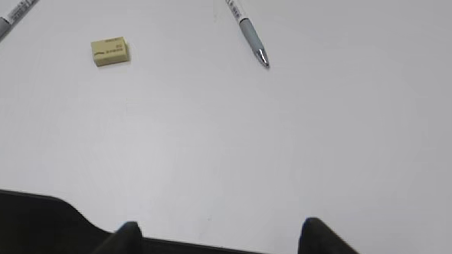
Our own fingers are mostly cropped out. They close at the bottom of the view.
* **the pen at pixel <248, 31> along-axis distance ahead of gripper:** 30 cm
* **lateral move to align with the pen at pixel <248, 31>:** 3 cm right
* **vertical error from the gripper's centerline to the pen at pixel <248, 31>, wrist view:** 4 cm up
